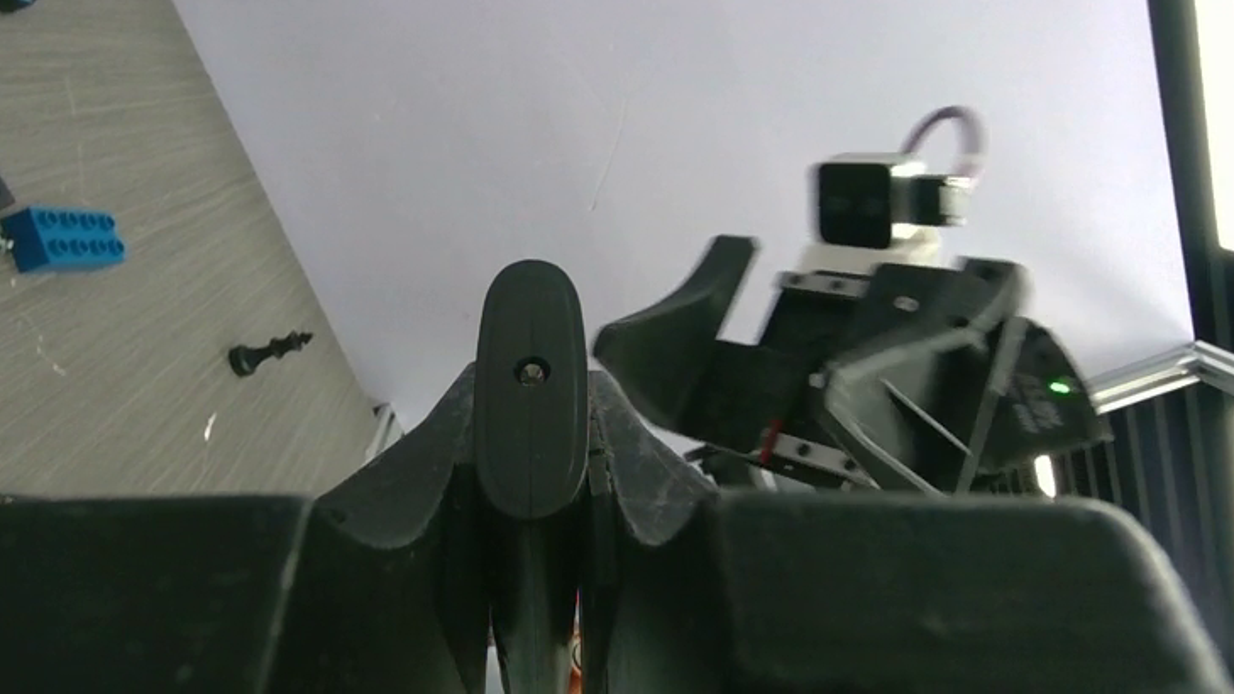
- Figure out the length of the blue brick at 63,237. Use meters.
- Estimated 0.059 m.
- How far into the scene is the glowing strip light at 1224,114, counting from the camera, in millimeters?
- Close to 2018 mm.
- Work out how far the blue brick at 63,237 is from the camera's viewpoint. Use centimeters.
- It's about 40.2 cm away.
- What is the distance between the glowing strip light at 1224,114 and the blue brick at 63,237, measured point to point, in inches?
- The distance is about 107.7 in.
